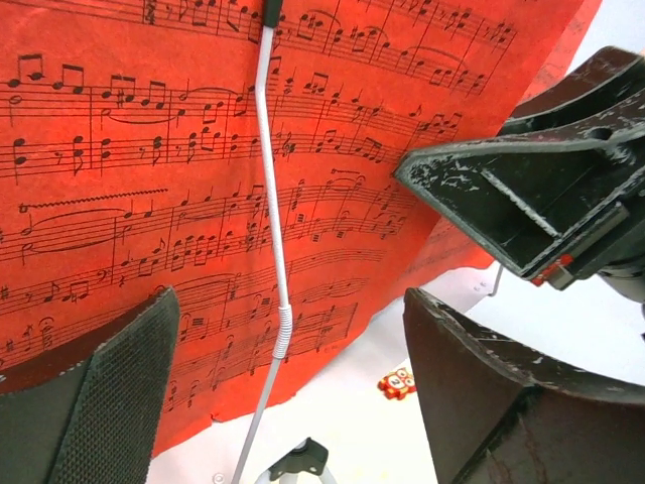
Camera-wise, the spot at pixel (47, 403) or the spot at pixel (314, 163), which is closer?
the spot at pixel (47, 403)

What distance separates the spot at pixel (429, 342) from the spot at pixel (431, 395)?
1.4 cm

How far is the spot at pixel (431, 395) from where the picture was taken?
12.1 cm

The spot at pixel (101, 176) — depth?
10.7 cm

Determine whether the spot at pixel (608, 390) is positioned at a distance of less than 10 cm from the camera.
yes

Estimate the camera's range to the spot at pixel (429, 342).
12.2 cm

